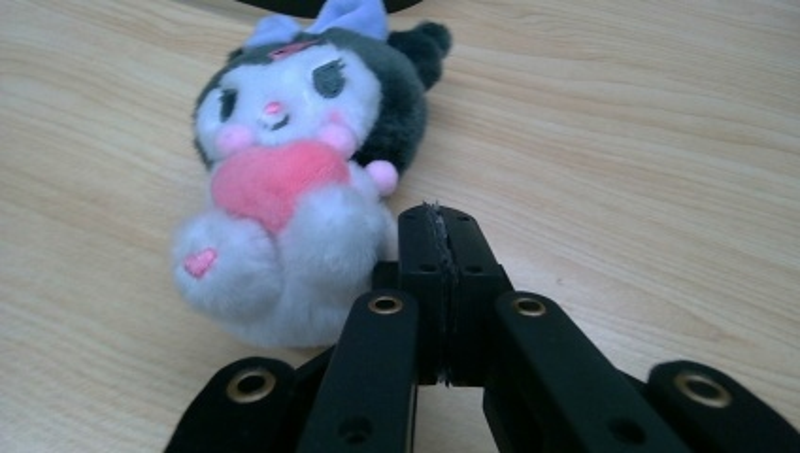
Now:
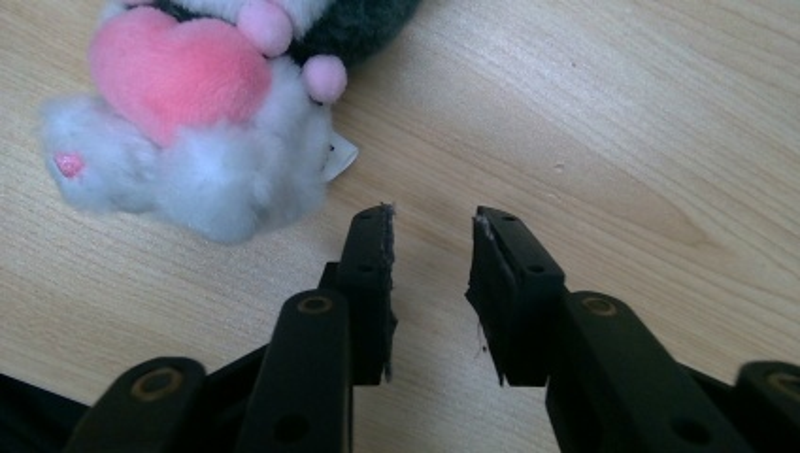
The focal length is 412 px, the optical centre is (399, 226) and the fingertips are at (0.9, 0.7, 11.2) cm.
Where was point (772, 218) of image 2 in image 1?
[768, 308]
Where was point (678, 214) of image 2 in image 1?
[683, 312]
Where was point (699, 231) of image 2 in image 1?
[711, 326]
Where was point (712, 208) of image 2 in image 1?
[709, 304]
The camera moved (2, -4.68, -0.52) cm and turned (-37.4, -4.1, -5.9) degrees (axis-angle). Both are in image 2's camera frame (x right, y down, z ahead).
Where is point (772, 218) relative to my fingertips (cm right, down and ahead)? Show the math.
Same point in image 1: (768, 308)
Lens distortion: small
Corrected for the turn = (768, 308) rotated by (37.4, 4.1, 5.9) degrees = (853, 68)
Disparity in y = 68 − 218 = -150 px
Pixels from centre = 68 − 226 = -158 px
Depth = (focal length × move down − pixels from centre × move ahead) ÷ disparity = (412 × (-4.68) − (-158) × (-0.52)) ÷ (-150) = (-1928.16 − 82.16) ÷ (-150) = -2010.32 ÷ (-150) = 13.4 cm
Right of the camera ≈ 12.3 cm
Down from the camera ≈ -0.3 cm
Offset = (right, down, depth) − fingertips = (12.3, -0.3, 13.4) − (0.9, 0.7, 11.2) = (11.4, -1.0, 2.2) cm
Between the fingers? no
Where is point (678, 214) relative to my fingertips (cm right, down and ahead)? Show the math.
Same point in image 1: (683, 312)
Lens distortion: small
Corrected for the turn = (683, 312) rotated by (37.4, 4.1, 5.9) degrees = (752, 62)
Disparity in y = 62 − 214 = -152 px
Pixels from centre = 62 − 226 = -164 px
Depth = (focal length × move down − pixels from centre × move ahead) ÷ disparity = (412 × (-4.68) − (-164) × (-0.52)) ÷ (-152) = (-1928.16 − 85.28) ÷ (-152) = -2013.44 ÷ (-152) = 13.2 cm
Right of the camera = (x − centre x) × depth ÷ focal length = (678 − 399) × 13.2 ÷ 412 = 8.9 cm
Down from the camera = (y − centre y) × depth ÷ focal length = (214 − 226) × 13.2 ÷ 412 = -0.4 cm
Offset = (right, down, depth) − fingertips = (8.9, -0.4, 13.2) − (0.9, 0.7, 11.2) = (8.0, -1.1, 2.0) cm
Between the fingers? no
